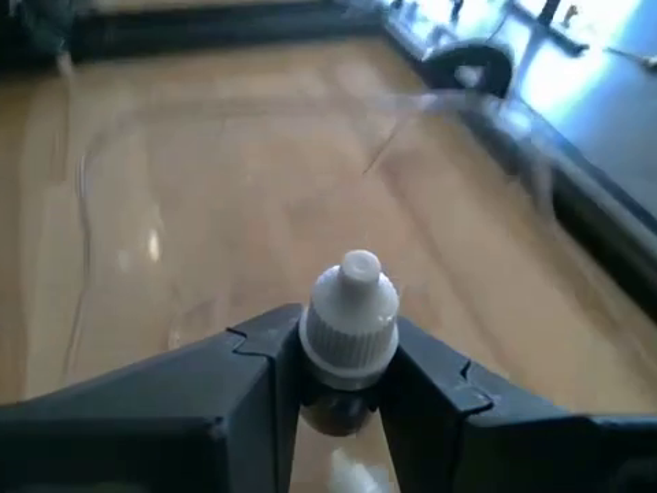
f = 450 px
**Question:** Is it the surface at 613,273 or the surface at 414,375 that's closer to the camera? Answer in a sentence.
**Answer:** Measured from the camera, the closer of the surface at 613,273 and the surface at 414,375 is the surface at 414,375.

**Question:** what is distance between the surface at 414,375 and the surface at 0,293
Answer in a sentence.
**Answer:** The segment joining the surface at 414,375 and the surface at 0,293 has a length of 243 millimeters.

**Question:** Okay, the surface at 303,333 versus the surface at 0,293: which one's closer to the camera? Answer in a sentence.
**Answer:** Out of the surface at 303,333 and the surface at 0,293, closest to the camera is the surface at 303,333.

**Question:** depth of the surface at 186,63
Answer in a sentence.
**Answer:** From the lens, the surface at 186,63 is about 410 millimeters away.

